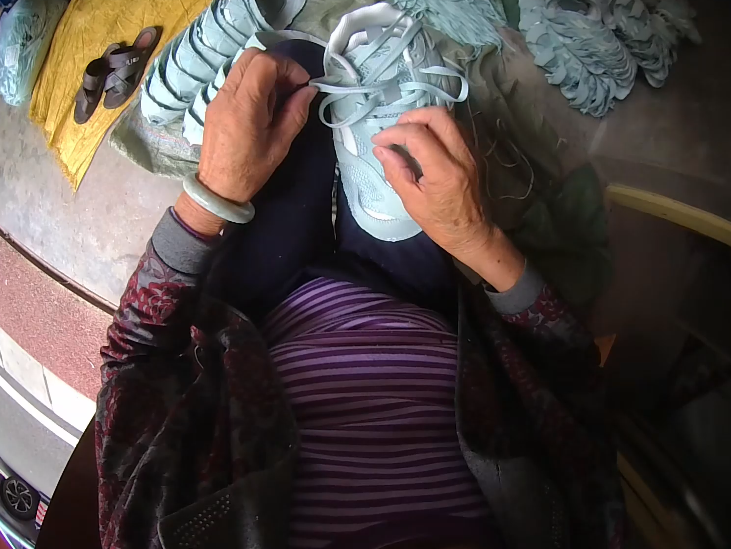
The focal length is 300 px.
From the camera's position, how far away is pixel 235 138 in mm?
181

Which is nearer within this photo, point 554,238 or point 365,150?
point 365,150

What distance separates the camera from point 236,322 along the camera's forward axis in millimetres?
288

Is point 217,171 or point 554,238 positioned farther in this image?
point 554,238

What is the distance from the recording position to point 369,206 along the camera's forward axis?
30.4 cm

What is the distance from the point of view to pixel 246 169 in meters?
0.205

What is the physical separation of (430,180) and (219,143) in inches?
6.38

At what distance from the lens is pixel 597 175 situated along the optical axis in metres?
0.836

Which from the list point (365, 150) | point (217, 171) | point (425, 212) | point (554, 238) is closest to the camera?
point (217, 171)

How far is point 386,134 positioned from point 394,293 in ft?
0.581

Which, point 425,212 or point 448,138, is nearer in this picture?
point 448,138

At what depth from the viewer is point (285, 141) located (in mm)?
215

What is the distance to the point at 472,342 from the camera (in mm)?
274

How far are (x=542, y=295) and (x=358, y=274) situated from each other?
0.666 ft

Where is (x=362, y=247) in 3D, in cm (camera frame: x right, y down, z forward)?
(-0.3, -3.1, 35.0)

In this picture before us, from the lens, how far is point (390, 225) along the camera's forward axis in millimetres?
310

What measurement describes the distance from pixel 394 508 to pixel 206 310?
28.6 cm

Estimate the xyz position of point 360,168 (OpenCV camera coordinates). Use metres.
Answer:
(-0.004, -0.105, 0.287)

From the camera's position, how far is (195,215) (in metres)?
0.214

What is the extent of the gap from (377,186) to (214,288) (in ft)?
0.693

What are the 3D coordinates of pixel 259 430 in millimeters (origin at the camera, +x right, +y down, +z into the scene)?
(-69, 103, 172)

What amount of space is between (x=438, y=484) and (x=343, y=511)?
0.209 ft

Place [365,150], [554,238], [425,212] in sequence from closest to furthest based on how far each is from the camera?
[425,212]
[365,150]
[554,238]
